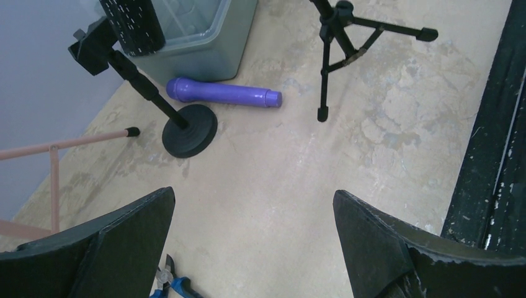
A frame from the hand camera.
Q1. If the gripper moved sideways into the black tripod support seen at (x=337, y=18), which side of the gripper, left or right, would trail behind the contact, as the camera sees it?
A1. left

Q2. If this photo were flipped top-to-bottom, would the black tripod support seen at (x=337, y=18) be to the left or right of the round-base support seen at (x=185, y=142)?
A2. right

